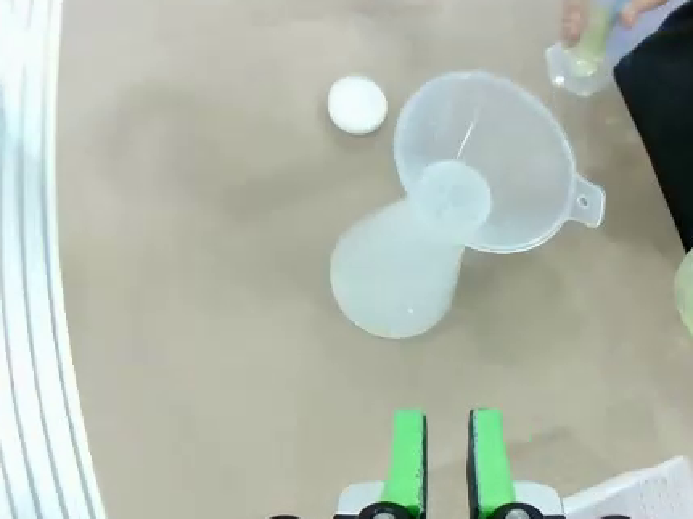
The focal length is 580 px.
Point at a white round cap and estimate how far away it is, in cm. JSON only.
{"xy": [356, 102], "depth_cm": 51.4}
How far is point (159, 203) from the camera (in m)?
0.445
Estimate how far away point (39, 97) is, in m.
0.559
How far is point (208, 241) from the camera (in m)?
0.450
